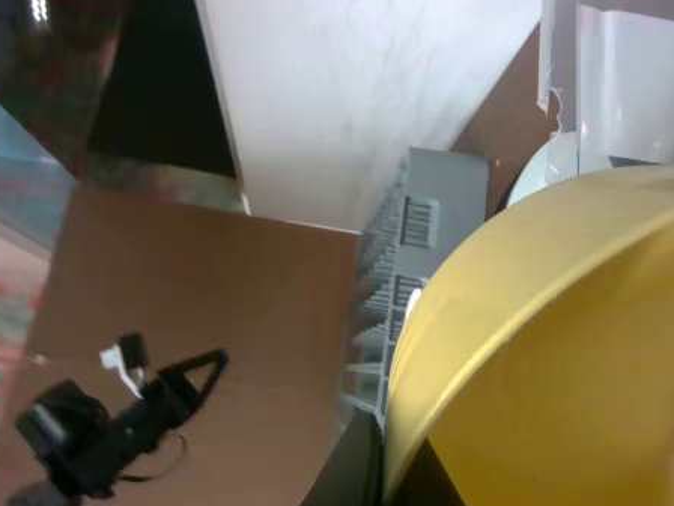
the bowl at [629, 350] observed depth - 12.2 cm
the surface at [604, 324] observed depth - 12.0 cm
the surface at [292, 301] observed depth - 122.2 cm
